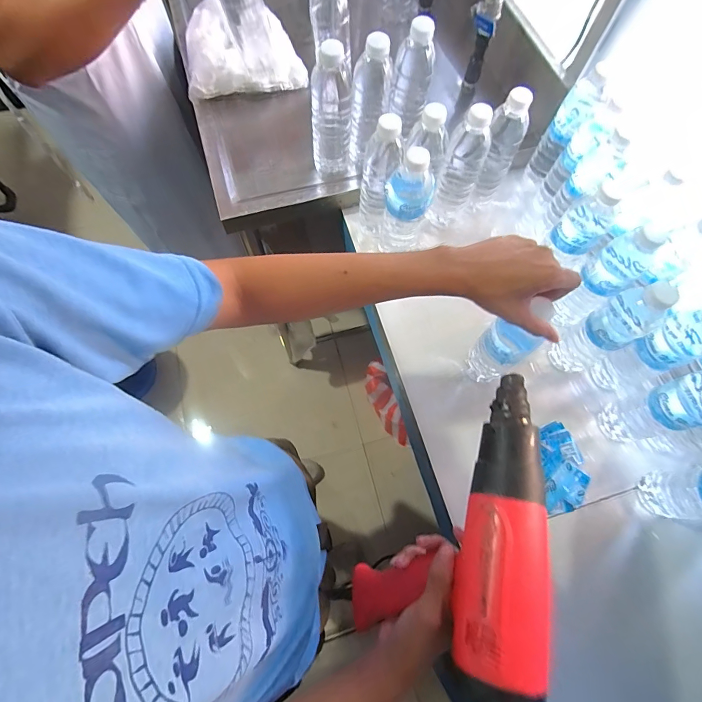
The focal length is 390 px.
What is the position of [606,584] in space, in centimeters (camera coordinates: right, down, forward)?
(34.7, 31.7, 52.6)

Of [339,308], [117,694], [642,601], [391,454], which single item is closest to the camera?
[117,694]

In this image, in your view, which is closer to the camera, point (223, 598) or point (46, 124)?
point (223, 598)

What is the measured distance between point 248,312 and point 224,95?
598mm

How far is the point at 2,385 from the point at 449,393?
1.724ft

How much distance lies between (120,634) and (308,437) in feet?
4.247

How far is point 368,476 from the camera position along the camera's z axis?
139.6 centimetres

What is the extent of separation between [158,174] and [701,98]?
0.963 meters

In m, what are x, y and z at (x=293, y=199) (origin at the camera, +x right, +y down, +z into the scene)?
(-0.101, -0.267, 0.683)

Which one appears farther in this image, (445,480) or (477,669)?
(445,480)

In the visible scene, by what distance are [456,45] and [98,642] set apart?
1.296 metres

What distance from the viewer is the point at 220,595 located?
28.6cm

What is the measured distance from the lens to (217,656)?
26.5 centimetres

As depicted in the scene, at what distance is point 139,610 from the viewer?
21.5 centimetres

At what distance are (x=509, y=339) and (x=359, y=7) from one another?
2.885 feet

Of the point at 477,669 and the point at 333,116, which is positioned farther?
the point at 333,116

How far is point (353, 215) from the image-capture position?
2.382ft

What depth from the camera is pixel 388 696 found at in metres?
0.342

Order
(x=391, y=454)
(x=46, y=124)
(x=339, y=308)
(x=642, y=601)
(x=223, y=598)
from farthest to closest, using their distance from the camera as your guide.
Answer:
(x=391, y=454), (x=46, y=124), (x=642, y=601), (x=339, y=308), (x=223, y=598)

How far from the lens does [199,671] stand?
0.800 feet

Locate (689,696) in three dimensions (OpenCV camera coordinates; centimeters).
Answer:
(43.8, 44.6, 50.1)

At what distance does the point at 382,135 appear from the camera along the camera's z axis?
1.759ft

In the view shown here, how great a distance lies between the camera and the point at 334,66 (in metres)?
0.533
